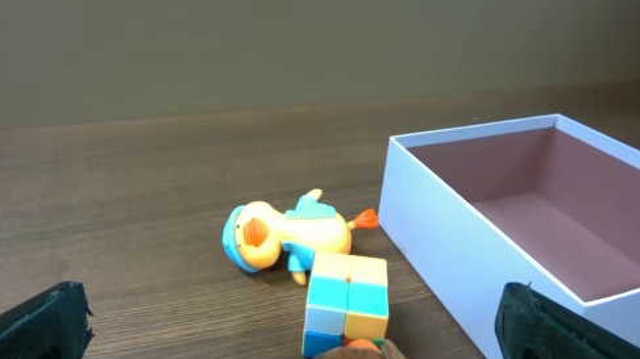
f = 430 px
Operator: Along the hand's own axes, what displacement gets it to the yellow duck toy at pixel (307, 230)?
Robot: 10 mm to the right / 125 mm down / 196 mm forward
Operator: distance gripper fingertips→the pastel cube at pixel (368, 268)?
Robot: Around 200 mm
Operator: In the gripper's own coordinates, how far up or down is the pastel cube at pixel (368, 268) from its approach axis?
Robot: 122 mm down
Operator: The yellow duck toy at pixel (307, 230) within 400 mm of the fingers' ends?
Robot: Yes
